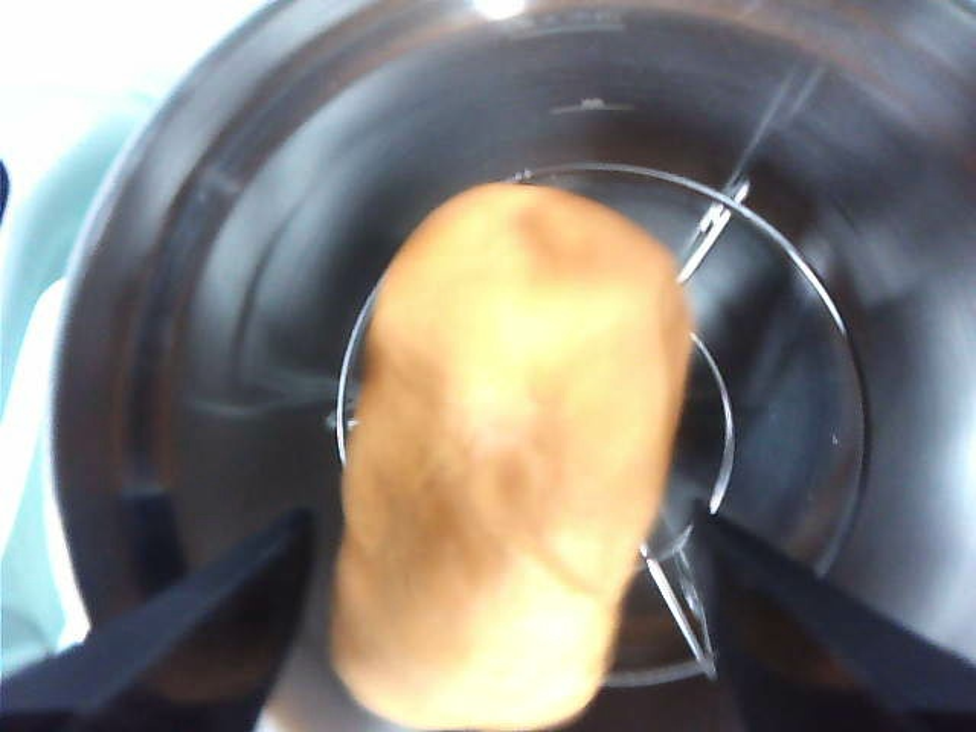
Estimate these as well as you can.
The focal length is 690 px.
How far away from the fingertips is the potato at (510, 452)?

Approx. 1.3 in

